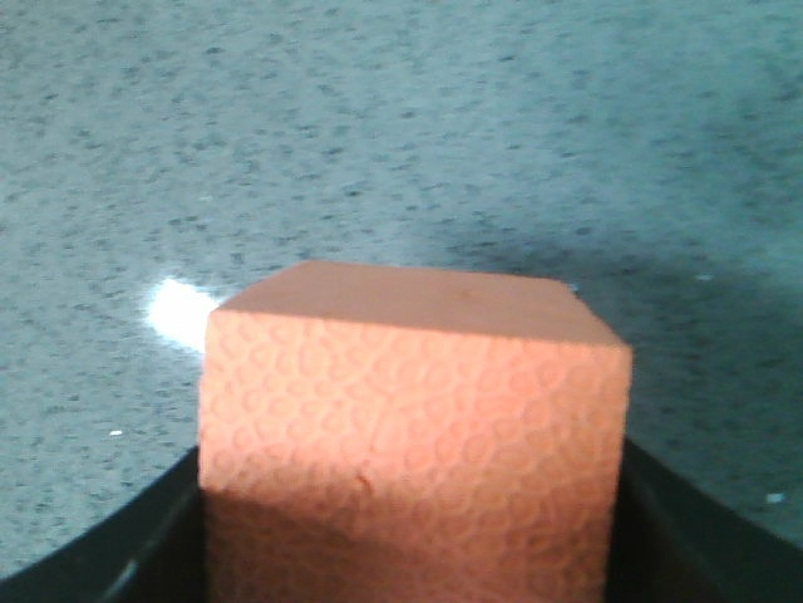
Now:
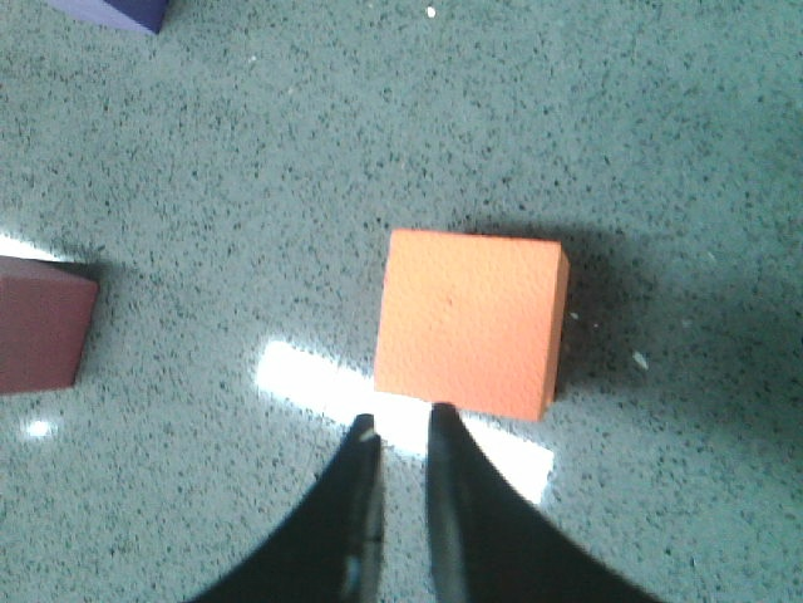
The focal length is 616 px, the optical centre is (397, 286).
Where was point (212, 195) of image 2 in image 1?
out of view
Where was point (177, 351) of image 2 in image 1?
out of view
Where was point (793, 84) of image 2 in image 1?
[701, 129]
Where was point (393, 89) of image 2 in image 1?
[228, 52]
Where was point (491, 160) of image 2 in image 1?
[340, 164]
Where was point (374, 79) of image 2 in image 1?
[206, 34]
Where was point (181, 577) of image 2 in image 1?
out of view
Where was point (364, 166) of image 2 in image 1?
[182, 146]
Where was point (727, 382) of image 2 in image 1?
hidden
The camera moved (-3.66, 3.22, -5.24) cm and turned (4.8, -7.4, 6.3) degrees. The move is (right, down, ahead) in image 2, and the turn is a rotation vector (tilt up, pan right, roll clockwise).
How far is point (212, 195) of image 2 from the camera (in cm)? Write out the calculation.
Match in image 1: out of view, so can't triangulate
Depth by eye ≈ 31.4 cm
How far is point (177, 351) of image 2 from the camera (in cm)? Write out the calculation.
Match in image 1: out of view, so can't triangulate
Depth by eye ≈ 31.5 cm
